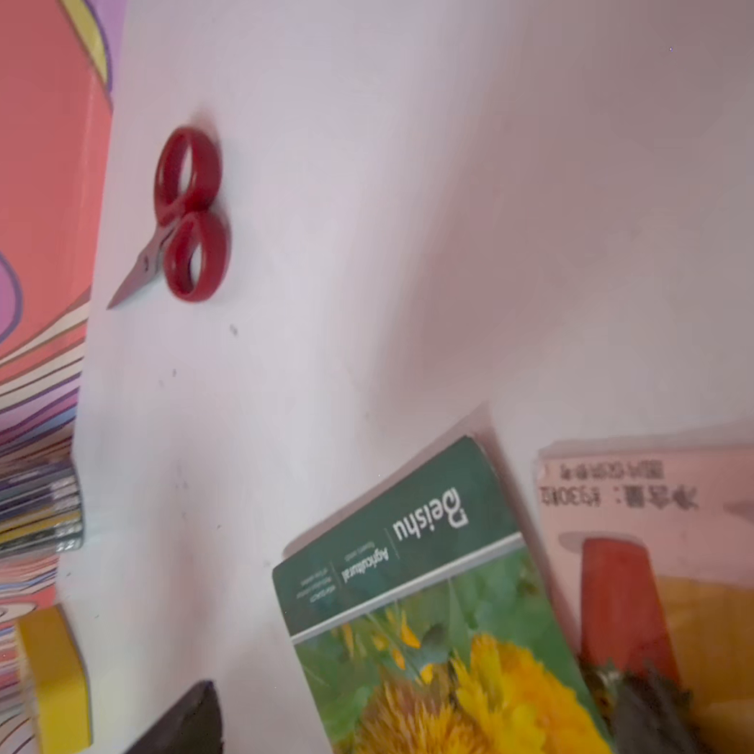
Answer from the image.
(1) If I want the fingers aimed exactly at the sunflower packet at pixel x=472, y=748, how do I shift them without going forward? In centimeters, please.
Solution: Adjust 1.2 cm to the right and 3.9 cm down.
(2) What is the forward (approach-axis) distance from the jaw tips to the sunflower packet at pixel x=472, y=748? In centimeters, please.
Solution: 1.7 cm forward.
